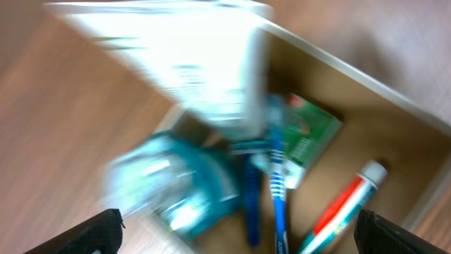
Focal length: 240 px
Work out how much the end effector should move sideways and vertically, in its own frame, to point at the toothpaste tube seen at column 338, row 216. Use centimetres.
right: 9.9 cm and down: 10.5 cm
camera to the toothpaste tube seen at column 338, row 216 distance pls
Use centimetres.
about 24.0 cm
